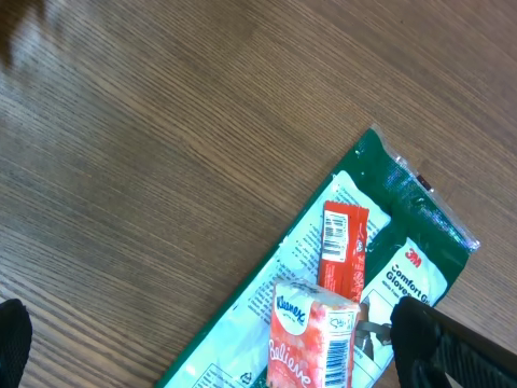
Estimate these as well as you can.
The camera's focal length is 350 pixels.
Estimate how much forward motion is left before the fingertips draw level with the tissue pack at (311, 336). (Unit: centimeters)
6.7
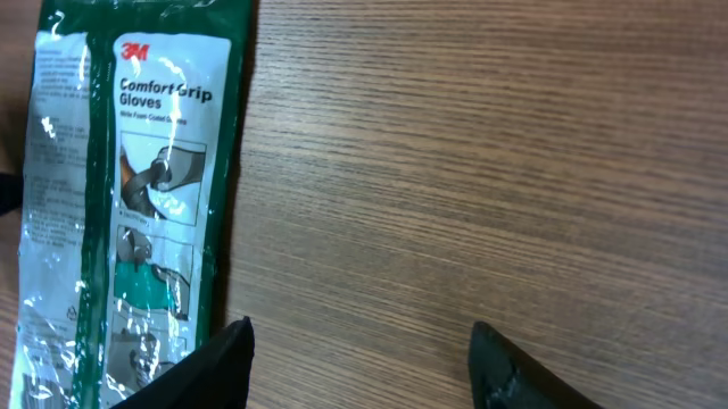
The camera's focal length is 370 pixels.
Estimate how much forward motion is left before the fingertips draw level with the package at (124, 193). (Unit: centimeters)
9.4
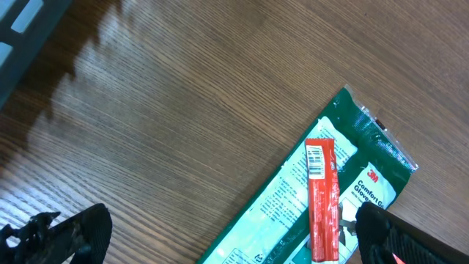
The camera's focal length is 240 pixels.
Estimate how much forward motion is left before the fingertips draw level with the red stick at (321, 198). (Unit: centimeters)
10.7
